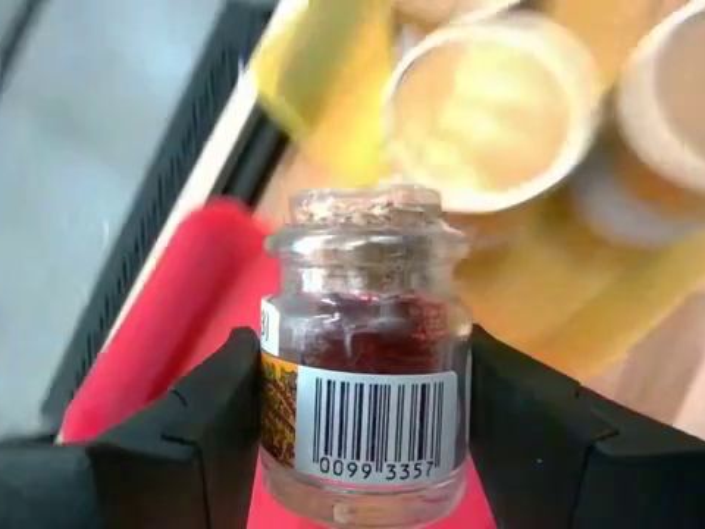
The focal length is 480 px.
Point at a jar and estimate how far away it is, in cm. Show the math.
Position in the image: (364, 318)
Endpoints: (262, 356), (466, 356)
Span in pixels = 466 - 262 = 204 px
True span: about 3.6 cm
Distance from the camera = focal length * true span / span in pixels = 480 * 3.6 / 204 = 8.5 cm
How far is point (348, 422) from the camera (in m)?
0.078
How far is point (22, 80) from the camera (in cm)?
141.8
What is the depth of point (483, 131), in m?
0.131
